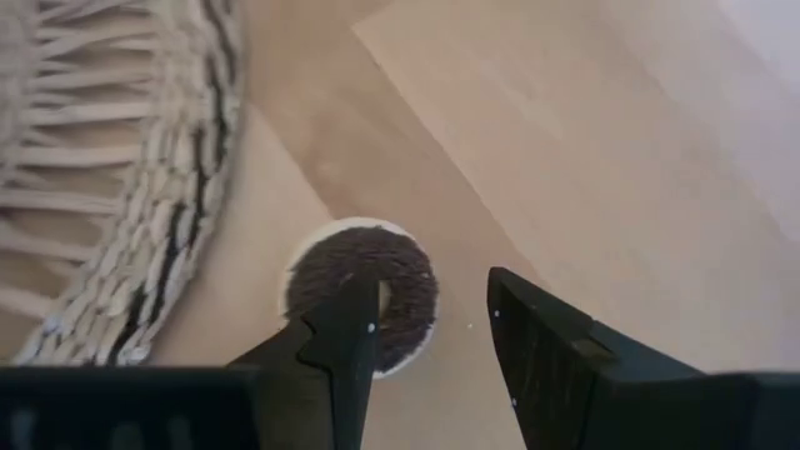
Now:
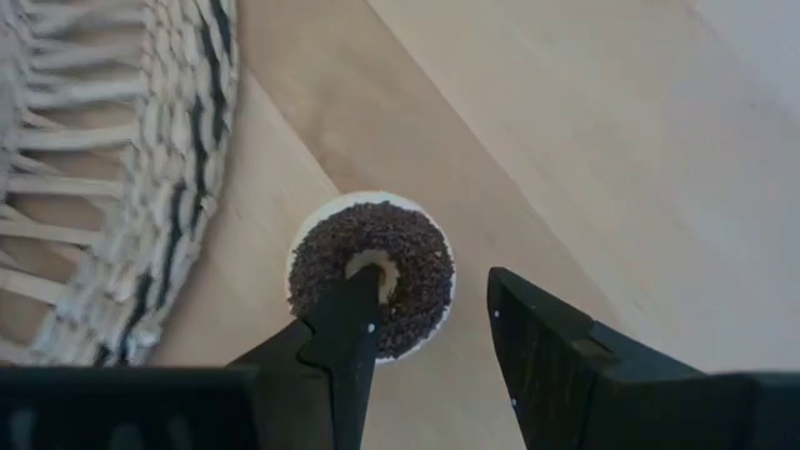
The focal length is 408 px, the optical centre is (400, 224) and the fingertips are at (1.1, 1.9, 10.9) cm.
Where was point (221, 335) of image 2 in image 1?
[212, 348]
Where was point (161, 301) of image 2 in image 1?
[154, 318]
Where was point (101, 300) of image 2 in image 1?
[92, 316]
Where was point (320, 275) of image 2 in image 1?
[316, 291]
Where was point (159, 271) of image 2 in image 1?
[153, 288]
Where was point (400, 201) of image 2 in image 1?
[391, 227]
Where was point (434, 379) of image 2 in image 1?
[422, 392]
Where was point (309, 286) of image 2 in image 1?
[305, 302]
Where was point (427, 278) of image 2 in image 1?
[416, 297]
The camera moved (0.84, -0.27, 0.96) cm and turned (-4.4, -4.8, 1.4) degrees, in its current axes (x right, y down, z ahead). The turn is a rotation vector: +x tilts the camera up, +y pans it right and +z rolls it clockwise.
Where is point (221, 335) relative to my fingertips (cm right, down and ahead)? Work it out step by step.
In image 1: (212, 348)
Lens distortion: small
With the camera's turn undone = (212, 348) rotated by (4.4, 4.8, -1.4) degrees = (258, 315)
Disparity in x = 258 - 221 = 37 px
Pixels from centre = 258 - 400 = -142 px
Depth = (focal length * move right - pixels from centre * move ahead) / disparity = (408 * 0.84 - (-142) * 0.96) / 37 = (342.72 - (-136.32)) / 37 = 479.04 / 37 = 12.9 cm
Right of the camera = (x - centre x) * depth / focal length = (221 - 400) * 12.9 / 408 = -5.7 cm
Down from the camera = (y - centre y) * depth / focal length = (335 - 224) * 12.9 / 408 = 3.5 cm
From the fingertips = (right, down, depth) - fingertips = (-5.7, 3.5, 12.9) - (1.1, 1.9, 10.9) = (-6.8, 1.6, 2.0) cm
Between the fingers? no
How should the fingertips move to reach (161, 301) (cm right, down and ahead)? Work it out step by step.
In image 1: (154, 318)
Lens distortion: small
With the camera's turn undone = (154, 318) rotated by (4.4, 4.8, -1.4) degrees = (203, 287)
Disparity in x = 203 - 161 = 42 px
Pixels from centre = 203 - 400 = -197 px
Depth = (focal length * move right - pixels from centre * move ahead) / disparity = (408 * 0.84 - (-197) * 0.96) / 42 = (342.72 - (-189.12)) / 42 = 531.84 / 42 = 12.7 cm
Right of the camera = (x - centre x) * depth / focal length = (161 - 400) * 12.7 / 408 = -7.4 cm
Down from the camera = (y - centre y) * depth / focal length = (301 - 224) * 12.7 / 408 = 2.4 cm
From the fingertips = (right, down, depth) - fingertips = (-7.4, 2.4, 12.7) - (1.1, 1.9, 10.9) = (-8.5, 0.5, 1.8) cm
Between the fingers? no
